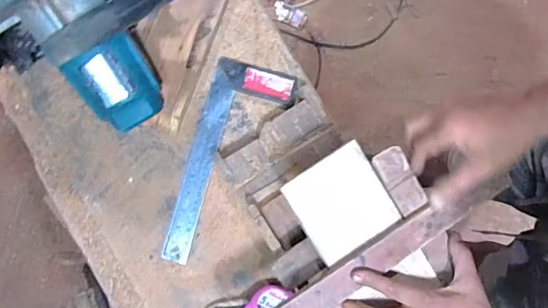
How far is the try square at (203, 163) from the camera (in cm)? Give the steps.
Opposite edges: (249, 64), (185, 264)
Physical span ≈ 30.9 cm
Apparent span = sqrt((249 - 185)^2 + (264 - 64)^2) = 210 px
Focal length ≈ 450 px
Distance from the camera = focal length * physical span / apparent span = 450 * 30.9 / 210 = 66.2 cm
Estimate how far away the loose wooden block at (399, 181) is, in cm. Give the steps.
Opposite edges: (383, 150), (417, 209)
Physical span ≈ 8.1 cm
Apparent span = sqrt((417 - 383)^2 + (209 - 150)^2) = 68 px
Distance from the camera = focal length * physical span / apparent span = 450 * 8.1 / 68 = 53.6 cm
